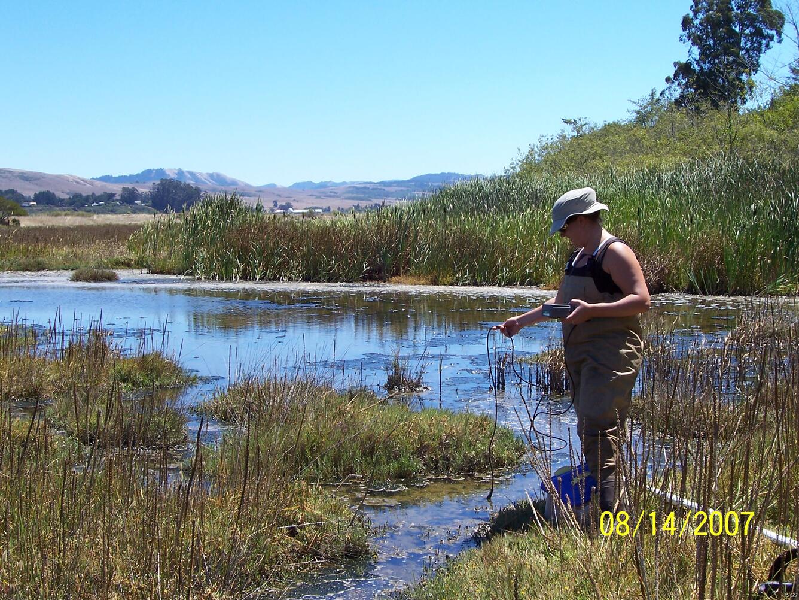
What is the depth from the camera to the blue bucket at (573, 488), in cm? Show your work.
Edge pixels: (566, 466), (584, 505)
True size across the view ≈ 23.7 cm
Apparent size = √((584 − 566)² + (505 − 466)²) = 43 px
Focal length ≈ 870 px
Depth = focal length × true size ÷ apparent size = 870 × 23.7 ÷ 43 = 479.5 cm
